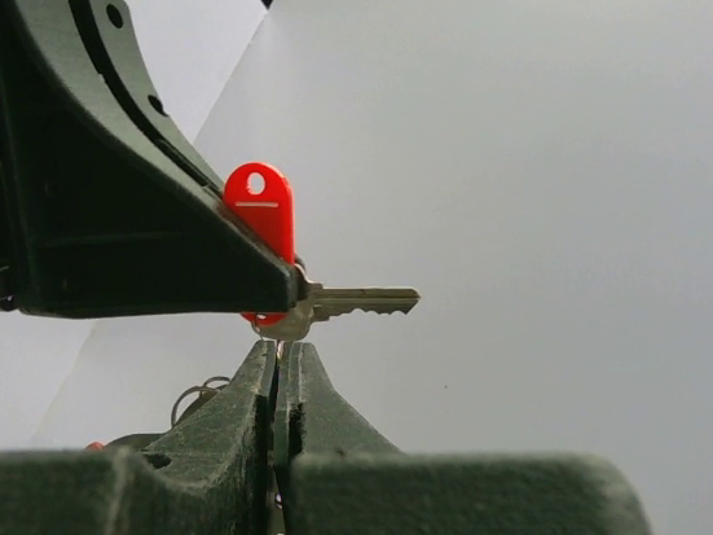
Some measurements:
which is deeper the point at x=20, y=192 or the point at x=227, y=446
The point at x=20, y=192.

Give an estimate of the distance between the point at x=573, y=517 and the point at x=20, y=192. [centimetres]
~16.8cm.

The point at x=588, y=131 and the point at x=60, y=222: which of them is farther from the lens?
The point at x=588, y=131.

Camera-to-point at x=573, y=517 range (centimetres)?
~3.3cm.

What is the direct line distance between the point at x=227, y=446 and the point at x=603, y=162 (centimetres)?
~76.2cm.

